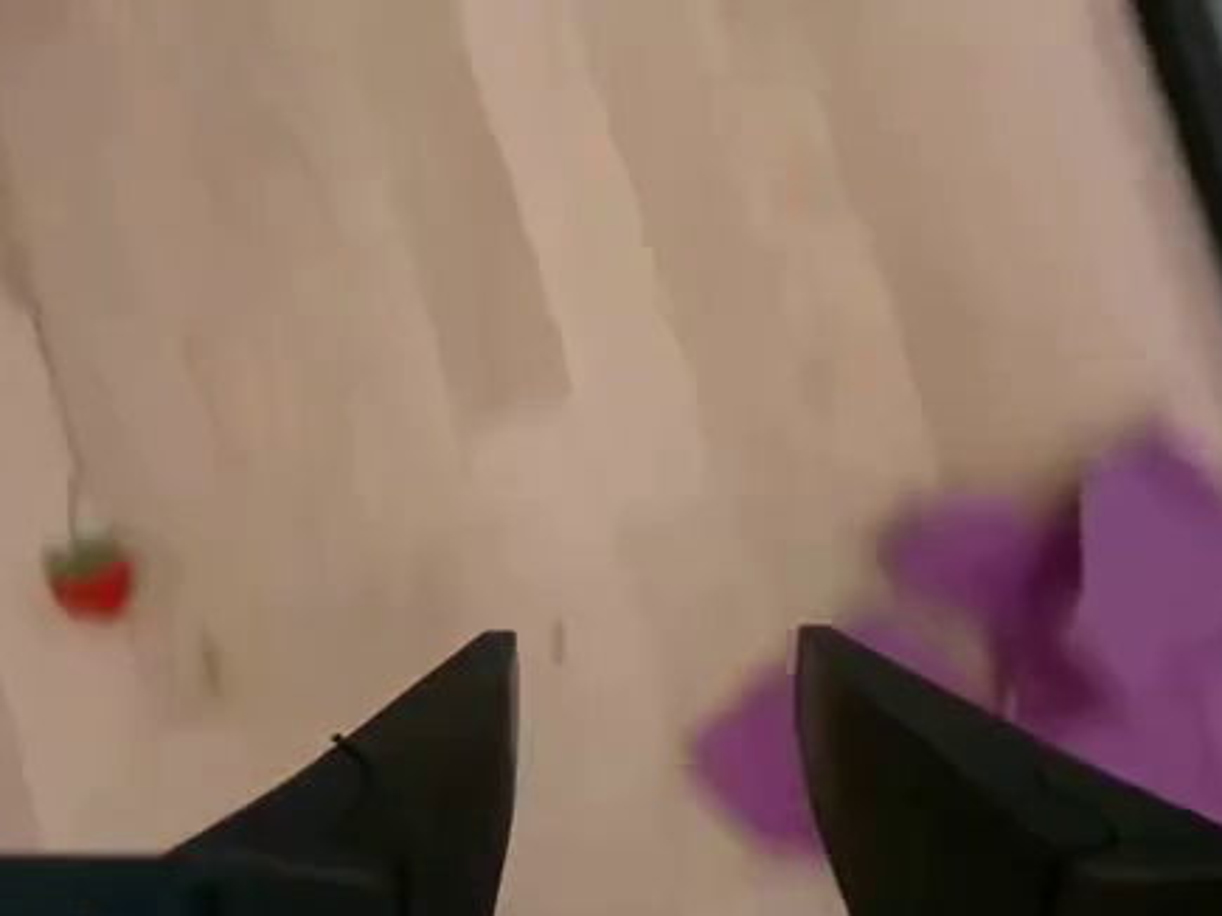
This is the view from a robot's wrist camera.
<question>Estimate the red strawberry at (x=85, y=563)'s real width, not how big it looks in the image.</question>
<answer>0.029 m</answer>
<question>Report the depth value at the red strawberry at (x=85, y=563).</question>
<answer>0.330 m</answer>
